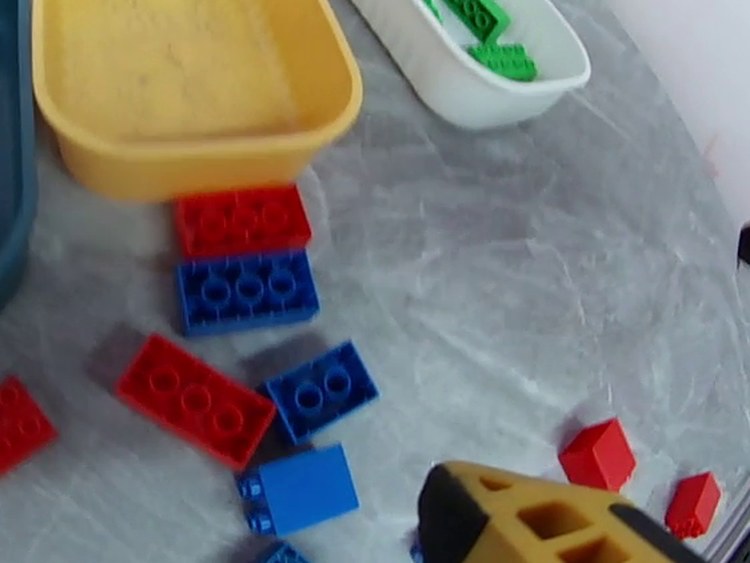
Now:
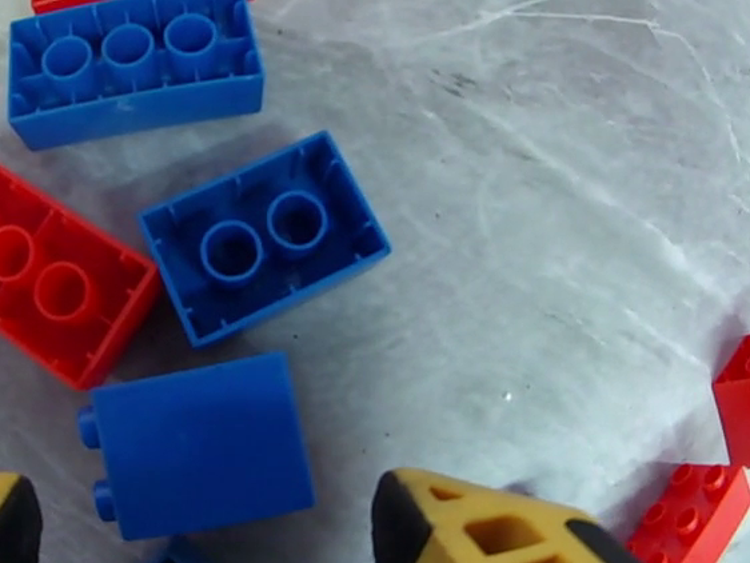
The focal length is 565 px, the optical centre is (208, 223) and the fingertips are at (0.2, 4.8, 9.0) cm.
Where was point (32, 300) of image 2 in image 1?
[212, 424]
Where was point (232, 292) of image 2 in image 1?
[309, 418]
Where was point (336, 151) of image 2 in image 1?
[355, 349]
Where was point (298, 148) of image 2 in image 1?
[337, 348]
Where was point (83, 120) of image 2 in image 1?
[221, 327]
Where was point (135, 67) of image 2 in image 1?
[253, 300]
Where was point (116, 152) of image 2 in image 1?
[229, 341]
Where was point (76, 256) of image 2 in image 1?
[234, 402]
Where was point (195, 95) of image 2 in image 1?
[284, 317]
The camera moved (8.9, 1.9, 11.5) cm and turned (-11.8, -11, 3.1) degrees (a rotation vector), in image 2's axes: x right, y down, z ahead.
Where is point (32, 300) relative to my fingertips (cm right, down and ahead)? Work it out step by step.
Match in image 1: (212, 424)
Lens distortion: small
Corrected for the turn = (212, 424) rotated by (11.8, 11, -3.1) degrees = (327, 299)
Disparity in x = 327 - 32 = 295 px
Pixels from centre = 327 - 208 = 119 px
Depth = (focal length · move right - pixels from centre · move ahead) / disparity = (565 · 8.9 - 119 · 11.5) / 295 = (5028.5 - 1368.5) / 295 = 3660 / 295 = 12.4 cm
Right of the camera ≈ -4.0 cm
Down from the camera ≈ 1.8 cm
Offset = (right, down, depth) - fingertips = (-4.0, 1.8, 12.4) - (0.2, 4.8, 9.0) = (-4.2, -3.0, 3.4) cm
Would the fingertips close on that exact spot? no
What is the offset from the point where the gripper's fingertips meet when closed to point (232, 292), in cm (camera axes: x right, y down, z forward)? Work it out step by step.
Match in image 1: (309, 418)
Lens distortion: small
Corrected for the turn = (309, 418) rotated by (11.8, 11, -3.1) degrees = (426, 293)
Disparity in x = 426 - 232 = 194 px
Pixels from centre = 426 - 208 = 218 px
Depth = (focal length · move right - pixels from centre · move ahead) / disparity = (565 · 8.9 - 218 · 11.5) / 194 = (5028.5 - 2507) / 194 = 2521.5 / 194 = 13.0 cm
Right of the camera = (x - centre x) · depth / focal length = (232 - 208) · 13.0 / 565 = 0.6 cm
Down from the camera = (y - centre y) · depth / focal length = (292 - 223) · 13.0 / 565 = 1.6 cm
Offset = (right, down, depth) - fingertips = (0.6, 1.6, 13.0) - (0.2, 4.8, 9.0) = (0.4, -3.2, 4.0) cm
Would the fingertips close on that exact spot? no
